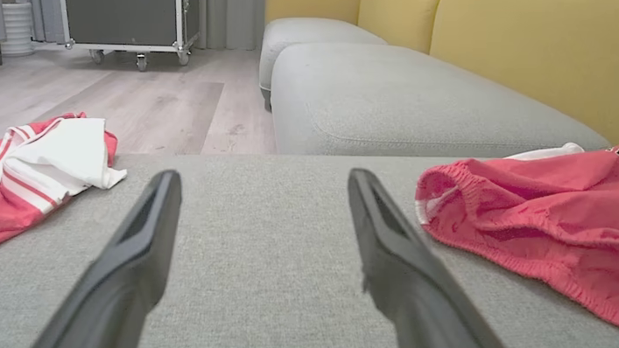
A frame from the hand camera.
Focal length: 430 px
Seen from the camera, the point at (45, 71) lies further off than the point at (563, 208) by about 2.11 metres.
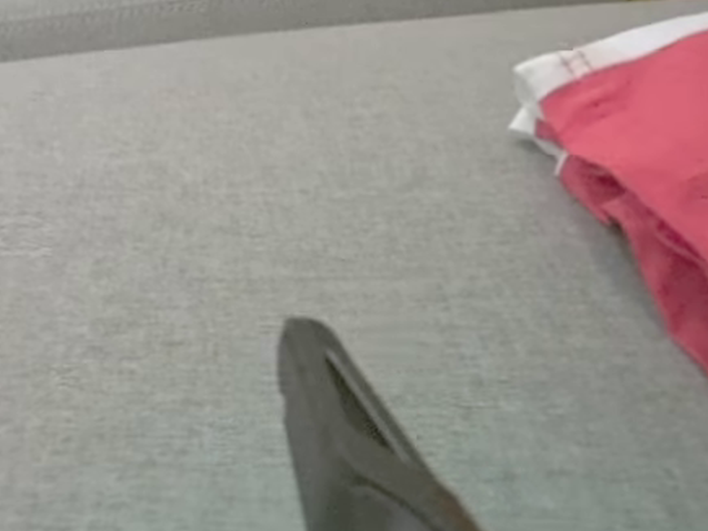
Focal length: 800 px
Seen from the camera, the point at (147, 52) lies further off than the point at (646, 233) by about 0.14 metres.
